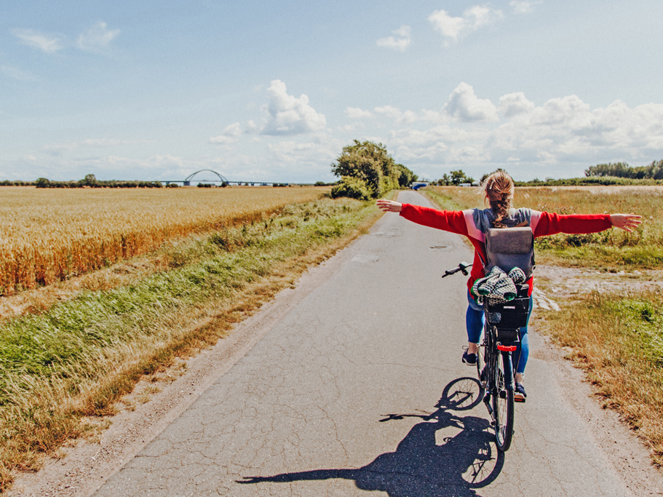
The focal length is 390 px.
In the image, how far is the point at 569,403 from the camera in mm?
3944

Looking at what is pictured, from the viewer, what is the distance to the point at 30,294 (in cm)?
770

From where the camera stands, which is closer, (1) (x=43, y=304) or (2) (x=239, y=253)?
(1) (x=43, y=304)

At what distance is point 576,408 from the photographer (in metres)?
3.85

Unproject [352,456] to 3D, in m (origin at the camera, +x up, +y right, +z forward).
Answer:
(-1.63, 0.16, 3.01)

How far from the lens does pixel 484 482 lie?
9.25 feet

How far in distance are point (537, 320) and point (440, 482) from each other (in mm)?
4348

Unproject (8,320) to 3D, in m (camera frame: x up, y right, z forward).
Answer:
(-1.11, -4.99, 5.61)

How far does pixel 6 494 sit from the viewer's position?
97.4 inches

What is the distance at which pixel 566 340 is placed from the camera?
5378 mm

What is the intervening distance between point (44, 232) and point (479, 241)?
1247cm

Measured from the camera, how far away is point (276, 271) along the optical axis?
9125 millimetres

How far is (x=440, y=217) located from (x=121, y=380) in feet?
11.8

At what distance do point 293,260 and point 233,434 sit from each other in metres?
7.30

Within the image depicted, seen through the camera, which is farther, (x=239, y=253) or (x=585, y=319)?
(x=239, y=253)

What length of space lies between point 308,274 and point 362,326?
3.64 m

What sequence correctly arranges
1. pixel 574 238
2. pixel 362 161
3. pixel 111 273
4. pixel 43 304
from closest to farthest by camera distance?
pixel 43 304
pixel 111 273
pixel 574 238
pixel 362 161

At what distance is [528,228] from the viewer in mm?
3035

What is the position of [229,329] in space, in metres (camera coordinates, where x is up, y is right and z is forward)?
(-1.22, -1.53, 5.67)

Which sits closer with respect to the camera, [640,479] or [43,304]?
[640,479]

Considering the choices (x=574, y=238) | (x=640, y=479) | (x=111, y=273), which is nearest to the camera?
(x=640, y=479)

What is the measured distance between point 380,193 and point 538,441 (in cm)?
5195

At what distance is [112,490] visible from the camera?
2572mm
